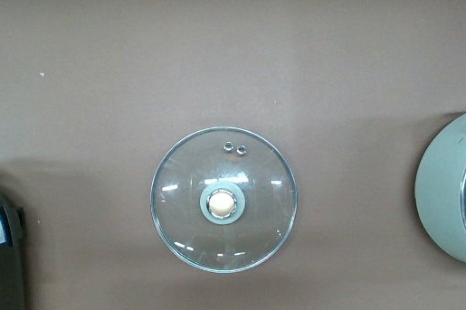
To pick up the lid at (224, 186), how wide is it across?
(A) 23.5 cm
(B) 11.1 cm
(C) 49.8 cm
(A) 23.5 cm
